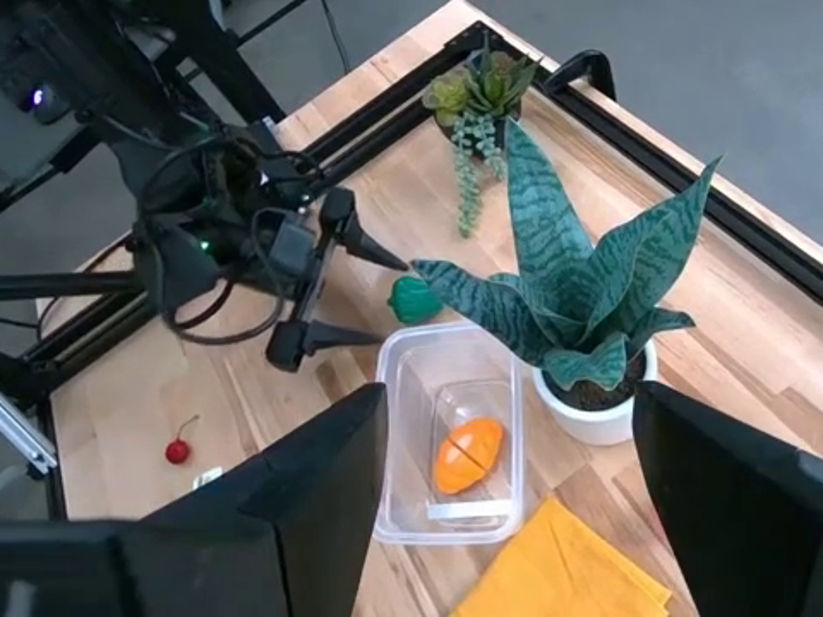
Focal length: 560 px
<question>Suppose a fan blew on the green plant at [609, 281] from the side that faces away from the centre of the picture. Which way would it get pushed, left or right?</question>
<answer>left</answer>
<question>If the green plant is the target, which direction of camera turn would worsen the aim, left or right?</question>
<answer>left</answer>
